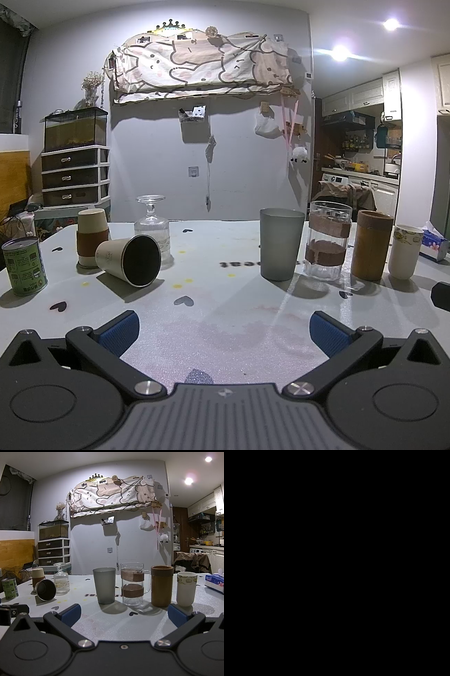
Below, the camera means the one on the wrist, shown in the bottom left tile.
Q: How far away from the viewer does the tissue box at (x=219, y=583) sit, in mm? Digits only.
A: 396
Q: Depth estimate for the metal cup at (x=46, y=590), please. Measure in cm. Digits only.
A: 47.9
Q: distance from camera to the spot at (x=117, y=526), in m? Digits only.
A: 1.370
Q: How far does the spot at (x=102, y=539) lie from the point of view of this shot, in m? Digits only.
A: 1.417
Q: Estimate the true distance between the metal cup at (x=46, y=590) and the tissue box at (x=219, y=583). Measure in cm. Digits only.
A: 68.3
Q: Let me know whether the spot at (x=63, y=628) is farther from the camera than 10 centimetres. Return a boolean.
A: False
